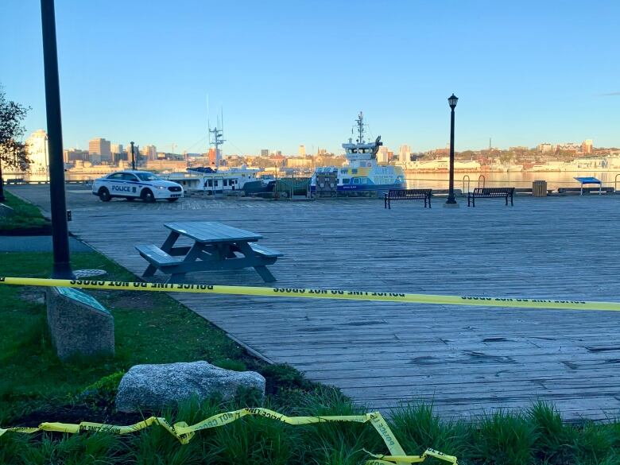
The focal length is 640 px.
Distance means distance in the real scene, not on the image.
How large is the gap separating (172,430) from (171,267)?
15.5 ft

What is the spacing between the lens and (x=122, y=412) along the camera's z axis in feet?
12.8

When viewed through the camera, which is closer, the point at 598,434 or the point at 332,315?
the point at 598,434

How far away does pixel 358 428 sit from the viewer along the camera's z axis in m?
3.47

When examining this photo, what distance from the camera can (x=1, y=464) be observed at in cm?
315

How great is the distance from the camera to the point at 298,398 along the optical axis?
4191 millimetres

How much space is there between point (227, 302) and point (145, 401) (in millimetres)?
3555

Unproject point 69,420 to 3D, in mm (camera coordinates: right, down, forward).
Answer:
(-1410, 1105, 3764)

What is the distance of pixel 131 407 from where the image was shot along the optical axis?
12.8 ft

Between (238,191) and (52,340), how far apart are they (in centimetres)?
4239

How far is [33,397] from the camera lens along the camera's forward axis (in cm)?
422

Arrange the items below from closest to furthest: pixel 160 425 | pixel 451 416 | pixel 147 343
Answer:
pixel 160 425
pixel 451 416
pixel 147 343

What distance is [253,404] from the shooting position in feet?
12.8

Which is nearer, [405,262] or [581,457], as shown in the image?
[581,457]

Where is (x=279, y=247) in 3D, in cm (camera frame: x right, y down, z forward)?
(-59, 29, 1248)

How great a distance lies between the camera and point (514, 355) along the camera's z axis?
17.5 ft

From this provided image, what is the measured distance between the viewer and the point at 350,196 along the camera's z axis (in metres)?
35.6

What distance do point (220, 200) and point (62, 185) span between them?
86.6 ft

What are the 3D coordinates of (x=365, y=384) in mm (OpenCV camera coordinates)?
(397, 1092, 4617)

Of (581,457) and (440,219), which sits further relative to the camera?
(440,219)

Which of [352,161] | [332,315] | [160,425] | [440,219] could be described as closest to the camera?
[160,425]

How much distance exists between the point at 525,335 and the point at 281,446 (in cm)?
345

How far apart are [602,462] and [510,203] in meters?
24.4
